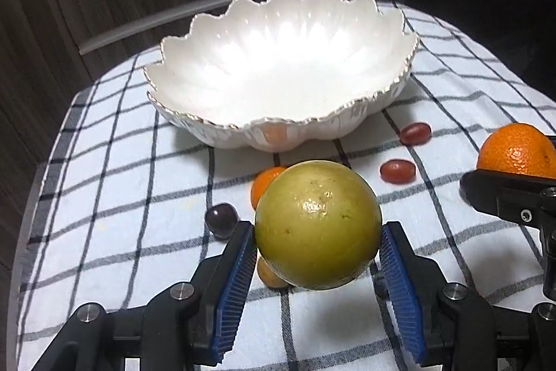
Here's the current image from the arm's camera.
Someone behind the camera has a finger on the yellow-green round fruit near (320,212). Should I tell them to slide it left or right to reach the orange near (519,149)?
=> Right.
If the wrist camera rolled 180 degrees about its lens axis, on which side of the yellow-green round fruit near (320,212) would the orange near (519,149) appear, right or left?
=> Left.
